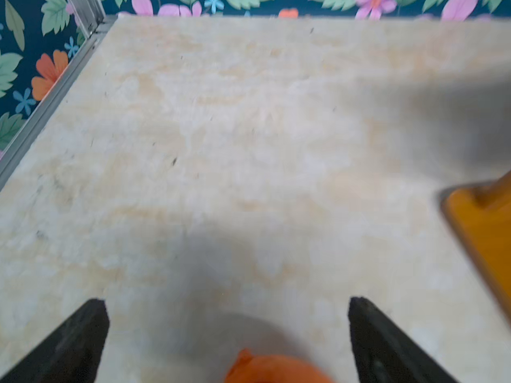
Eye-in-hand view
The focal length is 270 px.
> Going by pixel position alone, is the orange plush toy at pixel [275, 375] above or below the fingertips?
below
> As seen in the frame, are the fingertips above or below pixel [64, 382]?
above
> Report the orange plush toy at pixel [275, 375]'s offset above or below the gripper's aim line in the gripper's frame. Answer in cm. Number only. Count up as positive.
-7.7
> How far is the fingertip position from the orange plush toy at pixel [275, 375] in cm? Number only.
8.3
